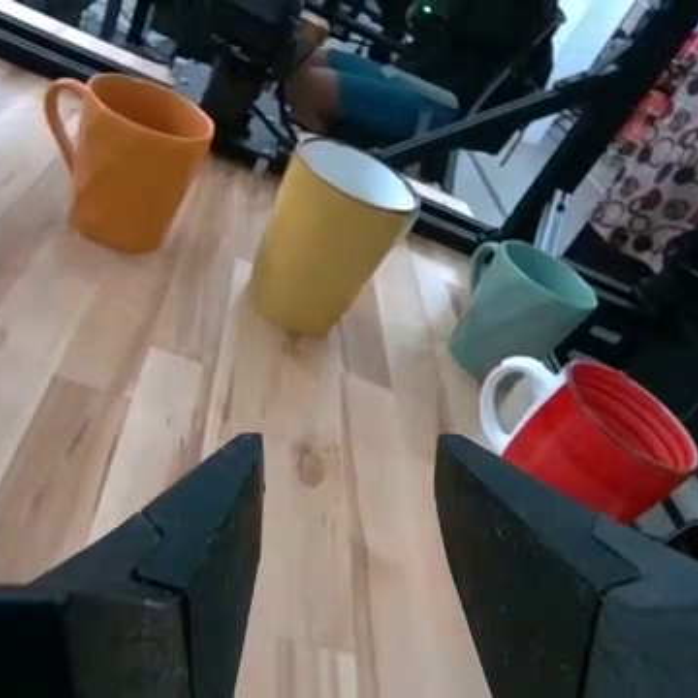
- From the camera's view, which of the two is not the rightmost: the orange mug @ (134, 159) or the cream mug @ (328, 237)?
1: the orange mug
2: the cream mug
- 1: the orange mug
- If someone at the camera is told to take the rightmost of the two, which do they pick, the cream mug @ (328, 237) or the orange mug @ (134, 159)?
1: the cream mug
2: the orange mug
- 1: the cream mug
